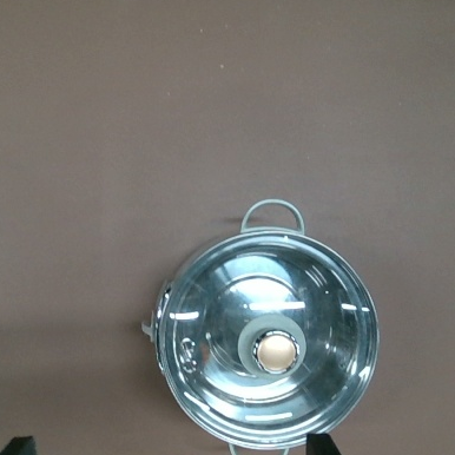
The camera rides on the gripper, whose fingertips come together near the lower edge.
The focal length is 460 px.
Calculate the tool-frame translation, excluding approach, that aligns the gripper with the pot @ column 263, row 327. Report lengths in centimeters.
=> Right 7.6 centimetres and down 2.7 centimetres.
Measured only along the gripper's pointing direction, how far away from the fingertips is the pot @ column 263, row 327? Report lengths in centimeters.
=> Roughly 29.9 centimetres.
